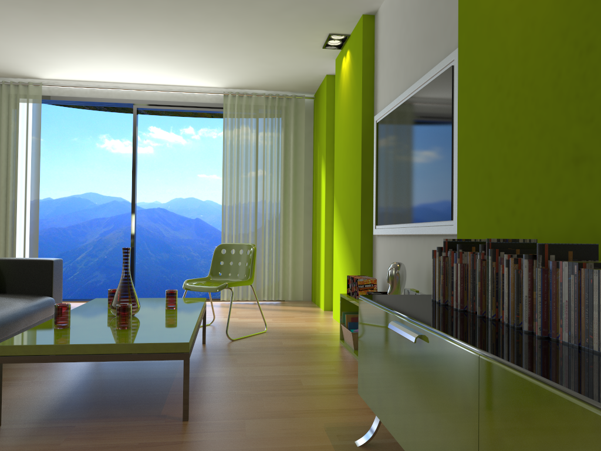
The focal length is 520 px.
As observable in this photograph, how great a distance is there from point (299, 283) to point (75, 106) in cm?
814

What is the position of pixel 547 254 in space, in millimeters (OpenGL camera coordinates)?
(620, -73, -1305)

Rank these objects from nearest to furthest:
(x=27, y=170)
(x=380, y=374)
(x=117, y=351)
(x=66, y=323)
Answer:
(x=380, y=374)
(x=117, y=351)
(x=66, y=323)
(x=27, y=170)

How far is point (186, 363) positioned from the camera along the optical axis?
230 cm

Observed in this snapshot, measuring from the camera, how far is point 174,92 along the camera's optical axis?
634 cm

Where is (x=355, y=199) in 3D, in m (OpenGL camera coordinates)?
(0.46, 0.22, -4.40)

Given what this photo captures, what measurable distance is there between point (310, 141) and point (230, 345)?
11.4 feet

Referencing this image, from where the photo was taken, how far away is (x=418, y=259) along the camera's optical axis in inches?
125

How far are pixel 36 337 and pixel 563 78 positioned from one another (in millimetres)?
2371

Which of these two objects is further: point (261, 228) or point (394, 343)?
point (261, 228)

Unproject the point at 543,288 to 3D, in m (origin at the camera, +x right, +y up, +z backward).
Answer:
(0.59, -0.15, -1.27)

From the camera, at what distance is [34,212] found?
610 cm

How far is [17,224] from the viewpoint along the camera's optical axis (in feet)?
19.9

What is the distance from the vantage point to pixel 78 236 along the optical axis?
38.8 feet

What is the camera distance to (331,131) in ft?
19.1

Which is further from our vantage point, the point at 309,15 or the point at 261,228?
the point at 261,228

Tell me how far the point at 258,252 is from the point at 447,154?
4.01 metres

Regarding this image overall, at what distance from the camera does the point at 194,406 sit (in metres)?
2.50

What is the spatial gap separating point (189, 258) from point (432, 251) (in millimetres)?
11016

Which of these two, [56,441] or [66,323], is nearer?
[56,441]

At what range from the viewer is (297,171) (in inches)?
257

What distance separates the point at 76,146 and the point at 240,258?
8829 millimetres

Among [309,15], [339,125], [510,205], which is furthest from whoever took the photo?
[339,125]
